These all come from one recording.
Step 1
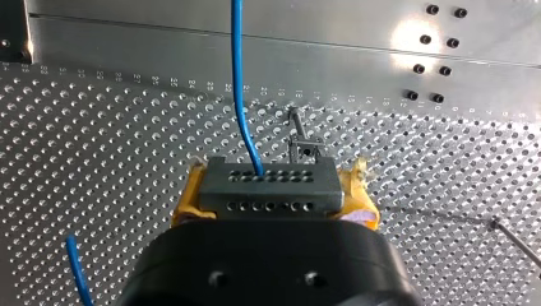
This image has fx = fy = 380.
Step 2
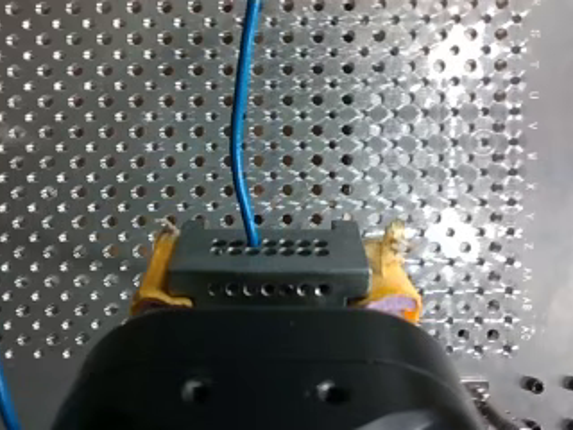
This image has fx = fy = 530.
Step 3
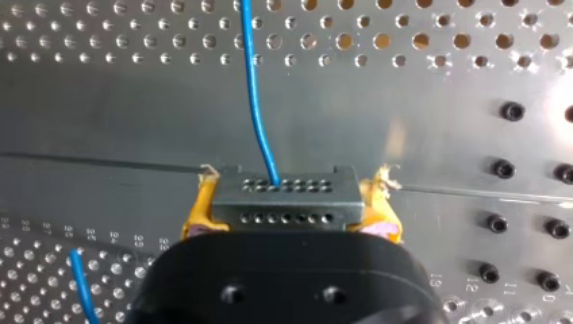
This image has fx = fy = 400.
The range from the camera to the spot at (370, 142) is 232 mm.
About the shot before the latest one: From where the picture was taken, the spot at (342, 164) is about 364 mm away.
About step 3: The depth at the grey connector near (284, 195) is 114 mm.
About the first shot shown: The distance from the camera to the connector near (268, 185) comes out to 116 mm.
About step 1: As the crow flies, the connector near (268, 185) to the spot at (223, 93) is 328 mm.
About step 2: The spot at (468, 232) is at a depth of 367 mm.
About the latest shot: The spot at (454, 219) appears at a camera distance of 229 mm.
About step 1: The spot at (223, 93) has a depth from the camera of 430 mm.
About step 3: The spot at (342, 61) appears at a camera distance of 226 mm.
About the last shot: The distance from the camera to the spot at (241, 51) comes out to 240 mm.
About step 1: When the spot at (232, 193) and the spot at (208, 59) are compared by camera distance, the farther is the spot at (208, 59).
